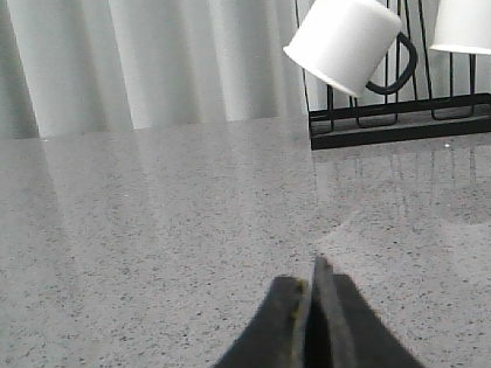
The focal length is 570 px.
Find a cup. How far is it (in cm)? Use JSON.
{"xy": [346, 34], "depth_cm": 53.9}
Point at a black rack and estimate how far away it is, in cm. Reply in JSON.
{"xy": [406, 127], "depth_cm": 60.1}
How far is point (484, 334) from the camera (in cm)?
27.7
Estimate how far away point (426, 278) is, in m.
0.333
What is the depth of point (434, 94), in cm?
74.6
